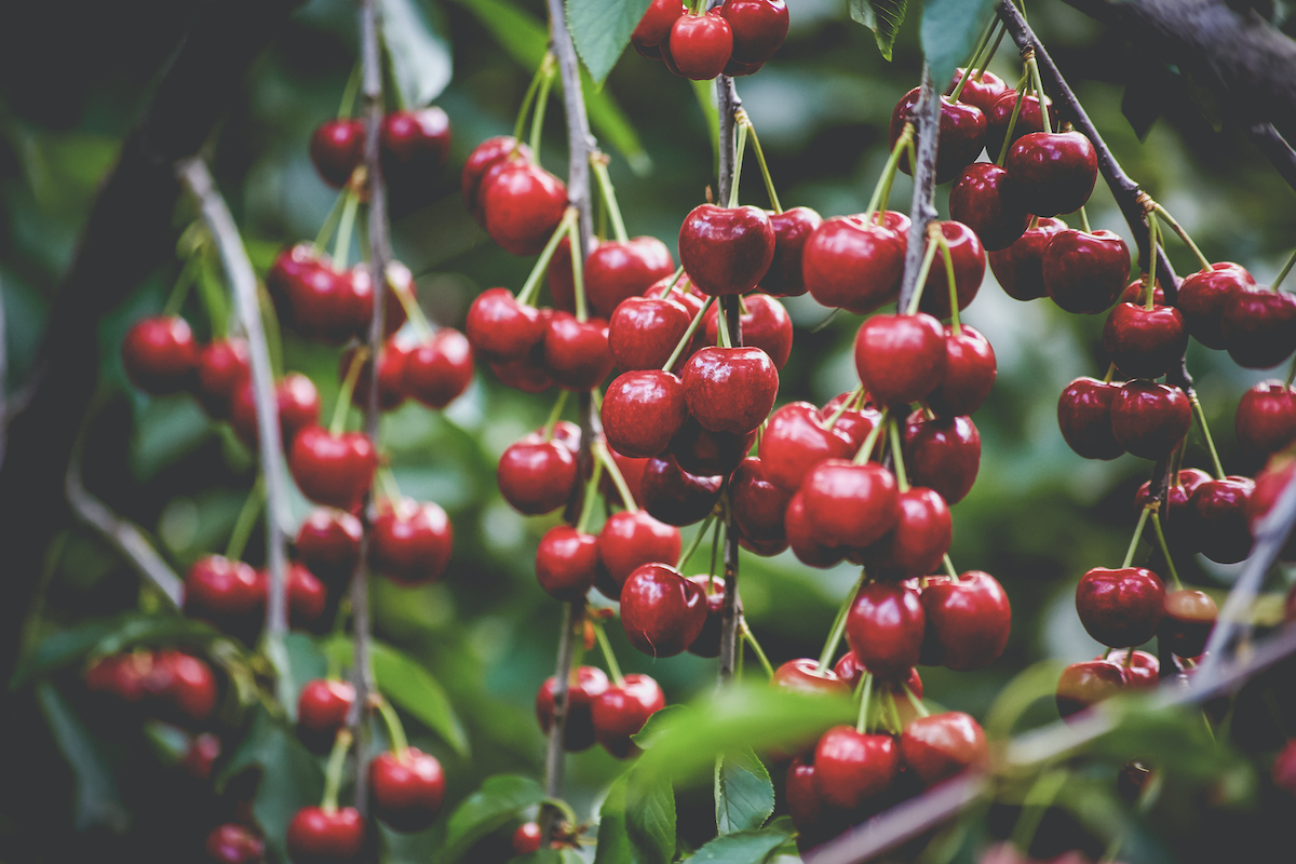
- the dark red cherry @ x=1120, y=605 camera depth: 0.309 metres
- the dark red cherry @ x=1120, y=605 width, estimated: 0.021 metres
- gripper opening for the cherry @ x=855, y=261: 0.023 metres
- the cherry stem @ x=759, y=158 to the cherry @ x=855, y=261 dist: 0.046 metres
